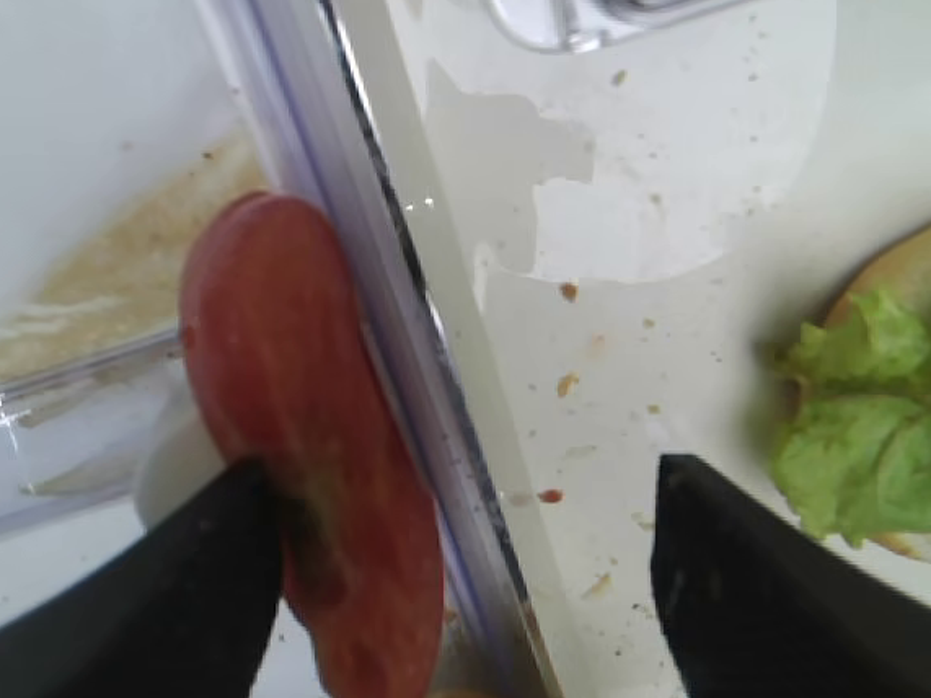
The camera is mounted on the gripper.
left-right and up-down from the gripper axis to the tomato slices = left: 22 mm / down: 0 mm
